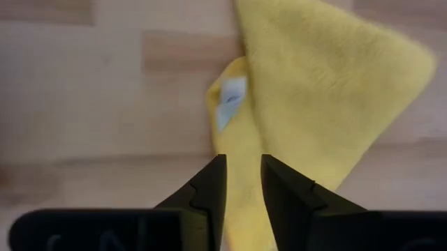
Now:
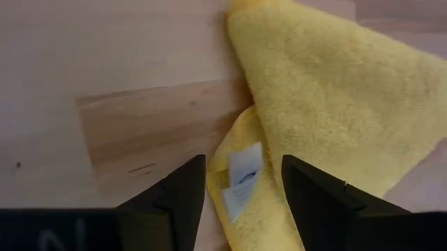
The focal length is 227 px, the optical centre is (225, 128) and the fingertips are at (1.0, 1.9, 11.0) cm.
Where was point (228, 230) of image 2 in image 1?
[214, 134]
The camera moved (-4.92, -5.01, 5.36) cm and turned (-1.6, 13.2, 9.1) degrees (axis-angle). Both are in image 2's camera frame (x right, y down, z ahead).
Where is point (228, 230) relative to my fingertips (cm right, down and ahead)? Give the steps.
Match in image 1: (214, 134)
Lens distortion: small
Without the rotation = (214, 134) rotated by (1.6, -13.2, -9.1) degrees = (161, 134)
Disparity in y = 134 - 230 = -96 px
Pixels from centre = 134 - 128 = 6 px
Depth = (focal length * move down - pixels from centre * move ahead) / disparity = (227 * (-5.01) - 6 * 5.36) / (-96) = (-1137.27 - 32.16) / (-96) = -1169.43 / (-96) = 12.2 cm
Right of the camera = (x - centre x) * depth / focal length = (228 - 225) * 12.2 / 227 = 0.2 cm
Down from the camera = (y - centre y) * depth / focal length = (230 - 128) * 12.2 / 227 = 5.5 cm
Offset = (right, down, depth) - fingertips = (0.2, 5.5, 12.2) - (1.0, 1.9, 11.0) = (-0.8, 3.6, 1.2) cm
Between the fingers? no
